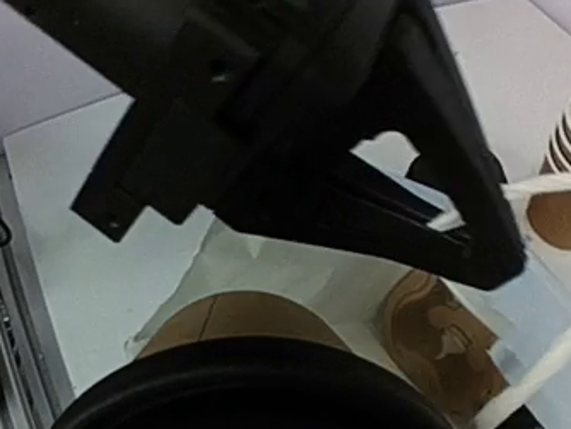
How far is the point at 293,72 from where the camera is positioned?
0.301 ft

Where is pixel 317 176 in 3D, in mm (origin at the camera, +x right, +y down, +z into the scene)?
(8, -9, 140)

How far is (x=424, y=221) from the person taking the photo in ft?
0.515

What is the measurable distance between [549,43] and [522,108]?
15.8 centimetres

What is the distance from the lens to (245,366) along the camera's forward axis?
83mm

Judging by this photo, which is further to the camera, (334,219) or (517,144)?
(517,144)

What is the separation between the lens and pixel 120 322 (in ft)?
1.437

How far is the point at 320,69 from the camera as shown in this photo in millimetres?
92

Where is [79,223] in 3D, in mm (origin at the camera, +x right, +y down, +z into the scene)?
(-181, 6, 496)

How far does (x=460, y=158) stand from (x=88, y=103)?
542 millimetres

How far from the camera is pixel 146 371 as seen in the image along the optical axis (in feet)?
0.276

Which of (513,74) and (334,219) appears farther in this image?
(513,74)

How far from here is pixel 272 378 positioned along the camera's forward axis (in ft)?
0.272

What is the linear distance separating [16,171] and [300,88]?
1.678 ft

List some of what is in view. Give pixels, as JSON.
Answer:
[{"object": "brown paper cup", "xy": [236, 318]}, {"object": "tan moulded-pulp carrier", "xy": [433, 332]}]

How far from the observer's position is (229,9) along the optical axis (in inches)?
3.49

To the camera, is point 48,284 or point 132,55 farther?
point 48,284
